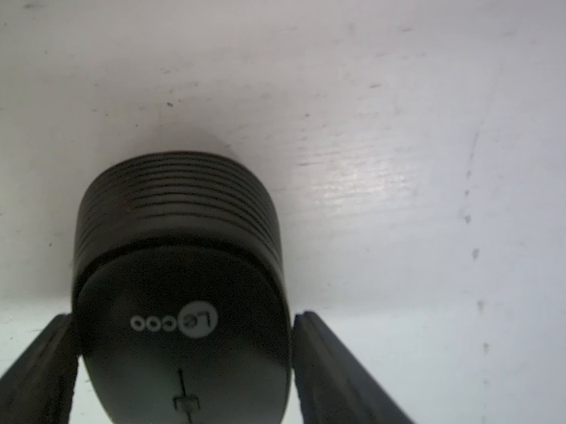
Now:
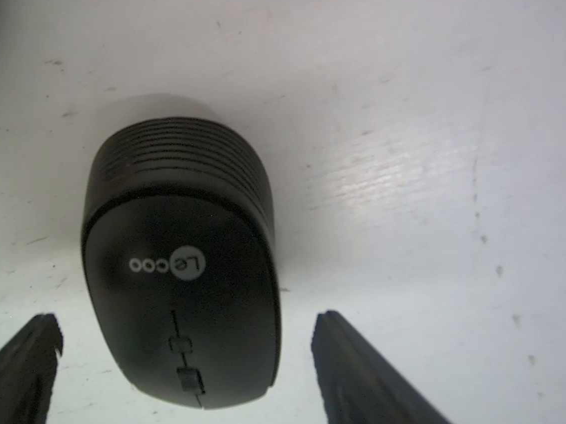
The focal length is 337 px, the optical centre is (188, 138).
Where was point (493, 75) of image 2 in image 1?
[516, 43]
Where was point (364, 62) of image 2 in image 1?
[391, 3]
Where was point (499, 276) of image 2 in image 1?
[475, 259]
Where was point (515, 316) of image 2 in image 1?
[481, 302]
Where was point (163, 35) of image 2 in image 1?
out of view
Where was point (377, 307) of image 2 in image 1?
[350, 282]
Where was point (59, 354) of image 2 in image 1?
moved
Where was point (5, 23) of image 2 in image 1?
out of view
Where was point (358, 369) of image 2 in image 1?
on the gripper
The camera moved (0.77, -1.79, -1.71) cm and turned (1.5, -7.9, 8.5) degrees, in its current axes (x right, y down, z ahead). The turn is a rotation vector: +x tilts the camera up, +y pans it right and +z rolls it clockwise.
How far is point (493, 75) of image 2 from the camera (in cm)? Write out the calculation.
In image 1: (516, 43)
Lens distortion: small
With the camera's turn undone = (516, 43) rotated by (-1.5, 7.9, -8.5) degrees = (596, -20)
Shift in x = 596 - 493 = 103 px
Pixels from centre = 596 - 188 = 408 px
Depth = (focal length * move right - pixels from centre * move ahead) / shift = (337 * 0.77 - 408 * (-1.71)) / 103 = (259.49 - (-697.68)) / 103 = 957.17 / 103 = 9.3 cm
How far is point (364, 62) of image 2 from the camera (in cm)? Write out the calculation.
In image 1: (391, 3)
Lens distortion: small, but non-square pixels can throw off triangulation
Depth by eye: about 9.6 cm
